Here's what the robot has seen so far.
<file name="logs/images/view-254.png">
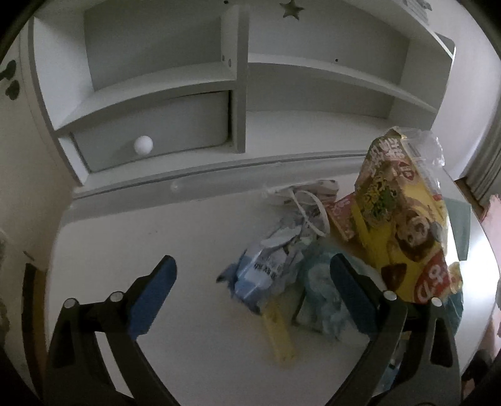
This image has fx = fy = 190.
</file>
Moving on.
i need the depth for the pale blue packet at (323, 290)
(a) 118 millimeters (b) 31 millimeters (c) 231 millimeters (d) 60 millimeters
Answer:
(a)
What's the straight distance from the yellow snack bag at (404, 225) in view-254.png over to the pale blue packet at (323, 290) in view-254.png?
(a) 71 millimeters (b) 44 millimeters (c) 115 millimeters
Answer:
(a)
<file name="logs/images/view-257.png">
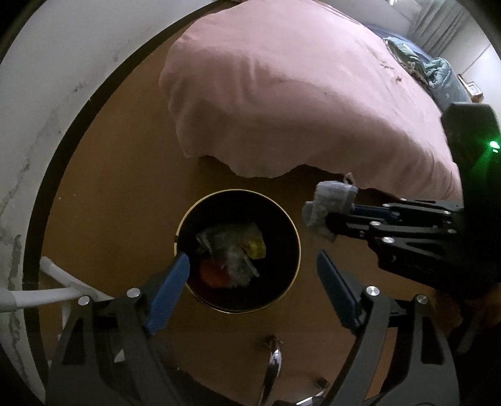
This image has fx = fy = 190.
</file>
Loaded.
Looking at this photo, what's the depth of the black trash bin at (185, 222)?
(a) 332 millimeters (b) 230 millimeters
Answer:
(a)
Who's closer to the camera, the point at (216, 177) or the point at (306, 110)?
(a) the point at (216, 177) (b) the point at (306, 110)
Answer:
(b)
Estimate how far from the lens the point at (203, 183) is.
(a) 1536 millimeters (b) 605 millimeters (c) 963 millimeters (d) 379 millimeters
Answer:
(b)
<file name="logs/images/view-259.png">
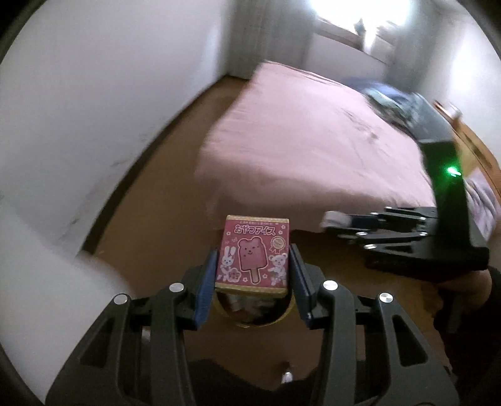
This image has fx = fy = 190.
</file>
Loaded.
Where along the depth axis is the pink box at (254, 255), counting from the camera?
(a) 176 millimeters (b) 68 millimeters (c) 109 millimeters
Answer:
(c)
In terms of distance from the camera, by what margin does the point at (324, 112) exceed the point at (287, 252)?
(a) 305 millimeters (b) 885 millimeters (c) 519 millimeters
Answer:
(b)
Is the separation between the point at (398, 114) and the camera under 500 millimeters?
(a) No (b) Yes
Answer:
(a)
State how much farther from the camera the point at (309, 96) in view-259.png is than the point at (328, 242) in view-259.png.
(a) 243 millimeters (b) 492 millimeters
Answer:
(a)
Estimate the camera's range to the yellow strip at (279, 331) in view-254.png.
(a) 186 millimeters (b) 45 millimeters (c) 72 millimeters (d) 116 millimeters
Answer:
(d)
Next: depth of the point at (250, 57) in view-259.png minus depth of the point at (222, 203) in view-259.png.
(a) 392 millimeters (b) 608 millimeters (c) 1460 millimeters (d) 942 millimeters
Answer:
(c)
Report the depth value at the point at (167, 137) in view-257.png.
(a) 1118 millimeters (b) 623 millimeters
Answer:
(b)
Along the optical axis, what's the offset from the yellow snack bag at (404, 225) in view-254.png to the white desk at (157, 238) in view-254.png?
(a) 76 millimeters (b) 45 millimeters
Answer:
(a)
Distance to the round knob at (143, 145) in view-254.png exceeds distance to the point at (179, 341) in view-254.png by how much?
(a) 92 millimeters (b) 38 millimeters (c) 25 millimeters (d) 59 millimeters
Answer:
(a)
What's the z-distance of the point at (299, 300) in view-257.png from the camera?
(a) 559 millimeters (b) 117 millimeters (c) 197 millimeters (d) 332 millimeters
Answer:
(a)
